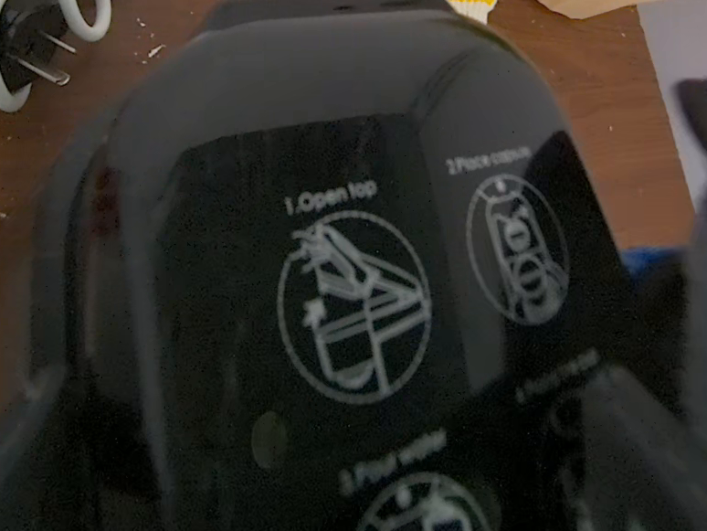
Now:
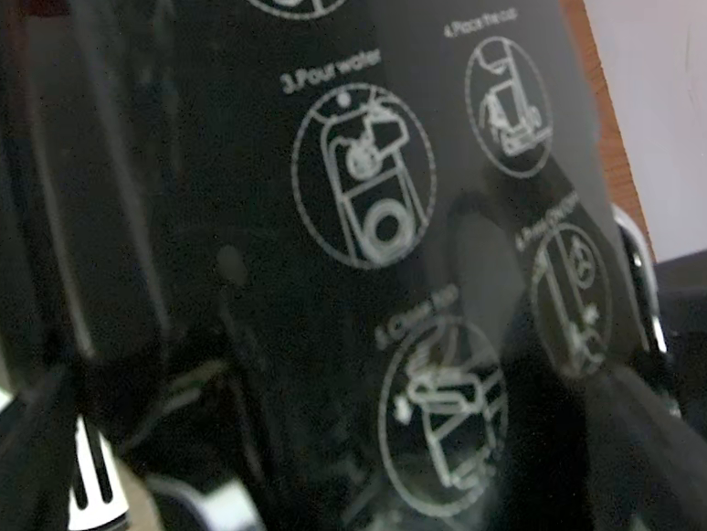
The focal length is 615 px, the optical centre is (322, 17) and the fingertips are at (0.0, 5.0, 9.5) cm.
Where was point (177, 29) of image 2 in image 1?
[240, 423]
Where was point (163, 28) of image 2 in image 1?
[226, 422]
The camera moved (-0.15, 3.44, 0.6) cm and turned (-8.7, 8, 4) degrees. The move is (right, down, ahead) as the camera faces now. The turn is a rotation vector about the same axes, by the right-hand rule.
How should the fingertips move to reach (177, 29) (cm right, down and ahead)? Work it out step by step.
Match in image 1: (240, 423)
Lens distortion: small, but non-square pixels can throw off triangulation
Depth ≈ 7.9 cm
Right of the camera = (x − centre x) × depth / focal length = (177 − 322) × 7.9 / 615 = -1.9 cm
Down from the camera = (y − centre y) × depth / focal length = (29 − 17) × 7.9 / 615 = 0.2 cm
From the fingertips = (right, down, depth) − fingertips = (-1.9, 0.2, 7.9) − (0.0, 5.0, 9.5) = (-1.9, -4.8, -1.6) cm
If I closed now, would that point be between the fingertips? no
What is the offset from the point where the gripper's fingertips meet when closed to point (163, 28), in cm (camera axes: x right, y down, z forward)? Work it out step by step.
Match in image 1: (226, 422)
Lens distortion: small, but non-square pixels can throw off triangulation
Depth ≈ 7.8 cm
Right of the camera = (x − centre x) × depth / focal length = (163 − 322) × 7.8 / 615 = -2.0 cm
Down from the camera = (y − centre y) × depth / focal length = (28 − 17) × 7.8 / 615 = 0.1 cm
From the fingertips = (right, down, depth) − fingertips = (-2.0, 0.1, 7.8) − (0.0, 5.0, 9.5) = (-2.0, -4.9, -1.7) cm
If I closed now, would that point be between the fingertips? no
